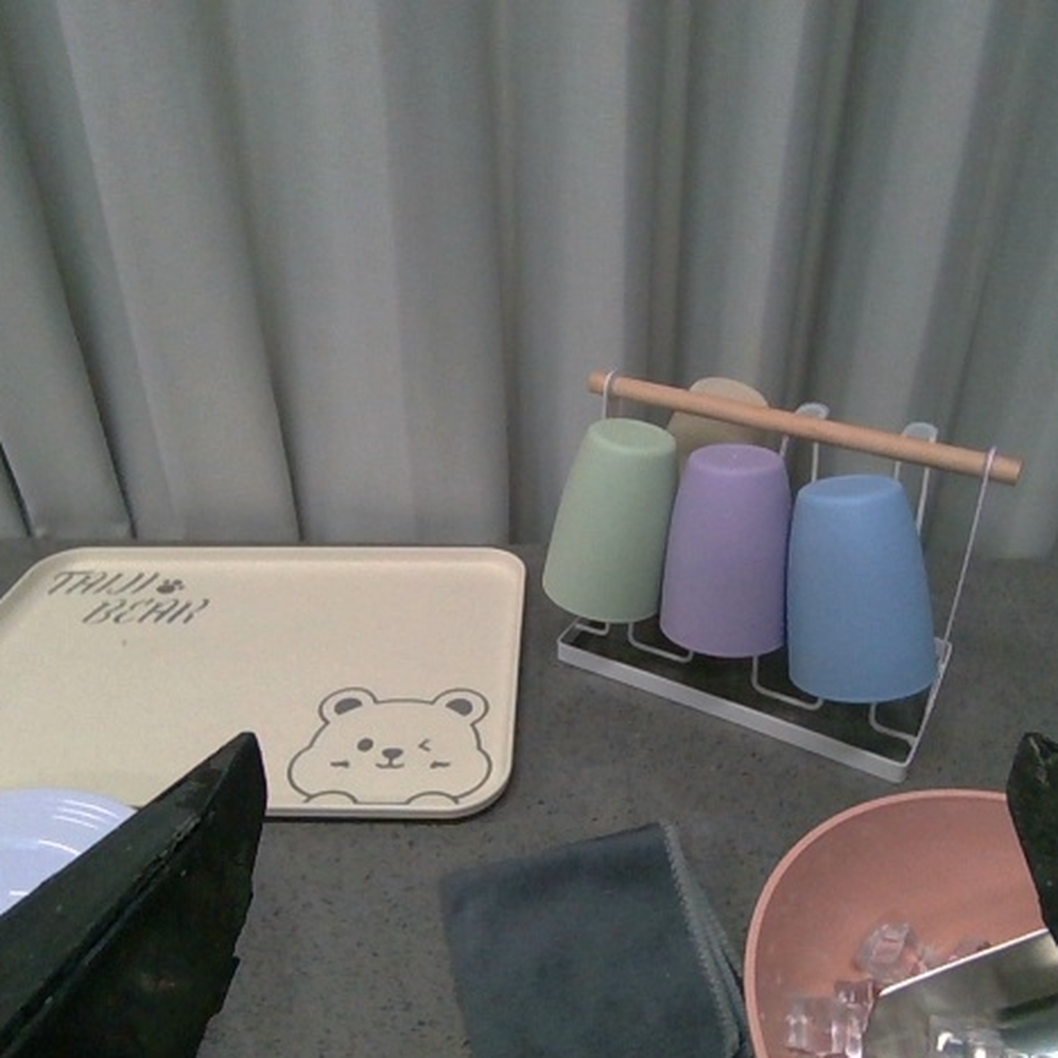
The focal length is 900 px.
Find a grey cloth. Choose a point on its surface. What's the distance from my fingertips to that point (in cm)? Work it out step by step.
Where the fingertips would meet: at (616, 756), depth ≈ 10.0 cm
Grey cloth: at (593, 950), depth ≈ 40.8 cm
Forward = object depth - fingertip depth = 40.8 - 10.0 = 30.8 cm
Right of the fingertips ≈ 1.4 cm
Down from the fingertips ≈ 15.8 cm
Total distance = sqrt(forward^2 + right^2 + down^2) = sqrt(30.8^2 + 1.4^2 + 15.8^2) = 34.6 cm
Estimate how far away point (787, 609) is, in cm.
50.1
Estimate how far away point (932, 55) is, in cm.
56.7
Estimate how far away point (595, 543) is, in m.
0.534
